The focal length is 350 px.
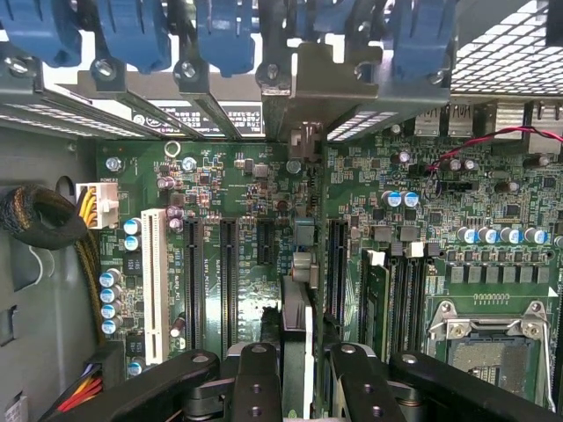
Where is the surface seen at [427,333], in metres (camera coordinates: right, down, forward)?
(0.088, 0.071, 0.206)

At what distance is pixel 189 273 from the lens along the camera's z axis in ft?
0.65

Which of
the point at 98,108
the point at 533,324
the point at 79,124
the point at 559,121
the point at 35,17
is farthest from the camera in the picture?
the point at 533,324

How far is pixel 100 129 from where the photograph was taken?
0.497 ft

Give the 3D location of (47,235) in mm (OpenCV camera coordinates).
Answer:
(-94, 8, 138)

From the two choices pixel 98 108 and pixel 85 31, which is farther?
pixel 98 108

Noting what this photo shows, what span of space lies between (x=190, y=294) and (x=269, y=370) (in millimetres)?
117

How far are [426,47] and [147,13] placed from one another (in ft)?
0.19

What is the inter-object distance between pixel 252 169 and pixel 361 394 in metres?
0.14

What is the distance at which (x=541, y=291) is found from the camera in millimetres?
207

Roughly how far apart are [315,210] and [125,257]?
11.0 centimetres

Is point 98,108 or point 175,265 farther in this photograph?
point 175,265

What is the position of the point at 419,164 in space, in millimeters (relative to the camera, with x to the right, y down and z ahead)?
(78, -28, 194)

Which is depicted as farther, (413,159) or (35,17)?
(413,159)

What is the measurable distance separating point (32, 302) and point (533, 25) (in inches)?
8.17

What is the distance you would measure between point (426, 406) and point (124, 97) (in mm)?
117

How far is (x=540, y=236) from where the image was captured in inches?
7.73

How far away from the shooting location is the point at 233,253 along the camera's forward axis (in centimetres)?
19.7

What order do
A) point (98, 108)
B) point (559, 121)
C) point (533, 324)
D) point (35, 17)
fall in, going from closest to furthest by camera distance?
point (35, 17) < point (98, 108) < point (559, 121) < point (533, 324)

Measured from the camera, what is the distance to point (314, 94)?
88 mm

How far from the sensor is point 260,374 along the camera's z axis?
0.09 meters

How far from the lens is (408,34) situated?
0.235ft

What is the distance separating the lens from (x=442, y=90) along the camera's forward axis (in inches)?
3.38
